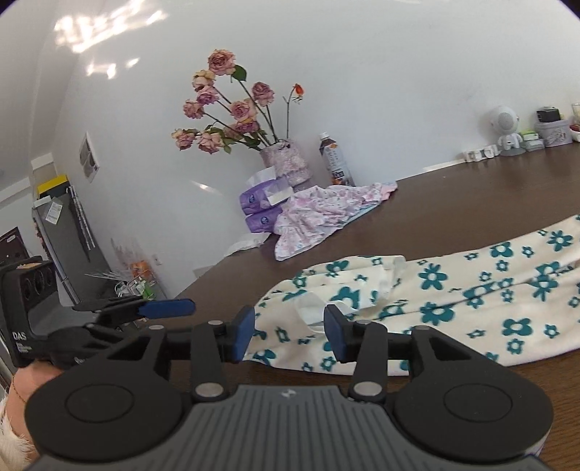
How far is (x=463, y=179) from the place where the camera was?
506 mm

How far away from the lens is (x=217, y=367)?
65 millimetres

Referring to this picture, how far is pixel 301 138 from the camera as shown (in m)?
0.86

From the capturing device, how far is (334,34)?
636mm

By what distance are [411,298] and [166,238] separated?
158.2cm

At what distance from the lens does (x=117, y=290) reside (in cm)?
190.1

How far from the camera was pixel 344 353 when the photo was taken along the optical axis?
0.09 metres

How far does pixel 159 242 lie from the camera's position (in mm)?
1618

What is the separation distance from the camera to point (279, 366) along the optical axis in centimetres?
23.7

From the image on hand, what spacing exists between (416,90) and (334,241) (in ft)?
1.72

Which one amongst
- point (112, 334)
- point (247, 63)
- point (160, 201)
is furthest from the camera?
point (160, 201)

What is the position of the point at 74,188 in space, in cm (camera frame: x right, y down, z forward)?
(-231.9, -60.5, 218.0)

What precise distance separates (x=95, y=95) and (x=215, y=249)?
1.48 metres

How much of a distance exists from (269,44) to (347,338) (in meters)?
0.97

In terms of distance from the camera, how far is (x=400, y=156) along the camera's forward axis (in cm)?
73.5

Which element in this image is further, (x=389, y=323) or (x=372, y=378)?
(x=389, y=323)

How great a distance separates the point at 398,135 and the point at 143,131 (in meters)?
1.28

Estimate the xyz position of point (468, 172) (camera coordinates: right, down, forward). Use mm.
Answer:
(426, -174, 531)

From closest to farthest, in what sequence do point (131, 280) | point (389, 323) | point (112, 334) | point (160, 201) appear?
point (112, 334), point (389, 323), point (160, 201), point (131, 280)

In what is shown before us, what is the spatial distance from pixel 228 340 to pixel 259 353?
178 mm

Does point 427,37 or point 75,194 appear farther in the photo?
point 75,194

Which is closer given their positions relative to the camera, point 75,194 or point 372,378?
point 372,378

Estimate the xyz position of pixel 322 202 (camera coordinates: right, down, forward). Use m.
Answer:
(0.077, -0.102, 0.644)
